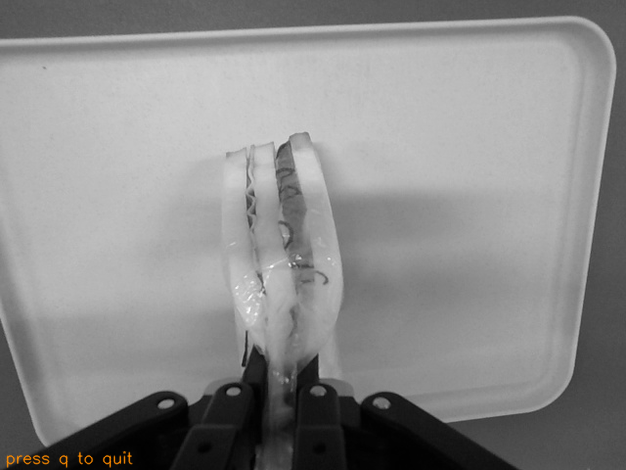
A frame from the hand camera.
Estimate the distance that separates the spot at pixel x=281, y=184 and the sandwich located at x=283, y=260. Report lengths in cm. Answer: 3.8 cm
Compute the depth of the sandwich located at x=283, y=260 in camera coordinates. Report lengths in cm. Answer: 14.4 cm
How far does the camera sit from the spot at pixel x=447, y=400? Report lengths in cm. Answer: 28.5 cm
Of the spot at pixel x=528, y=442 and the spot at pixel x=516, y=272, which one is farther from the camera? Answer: the spot at pixel x=528, y=442
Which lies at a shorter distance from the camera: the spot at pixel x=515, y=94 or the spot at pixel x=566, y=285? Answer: the spot at pixel x=515, y=94
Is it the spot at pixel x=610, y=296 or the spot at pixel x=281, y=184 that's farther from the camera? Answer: the spot at pixel x=610, y=296
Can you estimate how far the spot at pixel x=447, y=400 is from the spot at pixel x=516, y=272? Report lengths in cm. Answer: 10.9 cm
